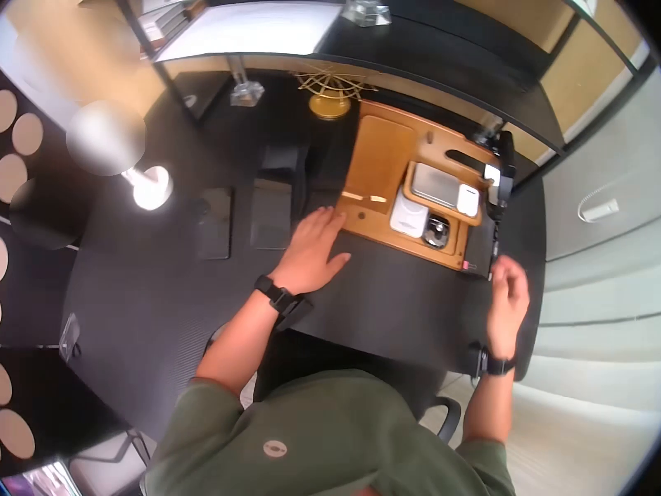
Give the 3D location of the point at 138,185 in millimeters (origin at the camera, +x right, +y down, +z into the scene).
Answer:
(-446, -150, 459)

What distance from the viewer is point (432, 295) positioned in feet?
1.539

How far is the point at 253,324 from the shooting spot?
1.166ft

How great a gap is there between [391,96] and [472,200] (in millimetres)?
370

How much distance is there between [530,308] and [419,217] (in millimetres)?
352

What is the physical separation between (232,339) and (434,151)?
1.480 feet

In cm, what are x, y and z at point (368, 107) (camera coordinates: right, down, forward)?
(6.2, -21.5, 34.9)

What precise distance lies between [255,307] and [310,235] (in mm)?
153

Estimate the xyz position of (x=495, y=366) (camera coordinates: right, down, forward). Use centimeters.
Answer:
(27.4, 19.0, 31.9)

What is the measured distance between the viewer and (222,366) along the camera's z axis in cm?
32.9

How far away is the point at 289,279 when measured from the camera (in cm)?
38.4

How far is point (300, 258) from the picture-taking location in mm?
400

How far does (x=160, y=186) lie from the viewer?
18.46 inches

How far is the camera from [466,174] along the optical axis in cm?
40.7

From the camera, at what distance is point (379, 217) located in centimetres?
46.8

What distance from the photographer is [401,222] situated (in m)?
0.463
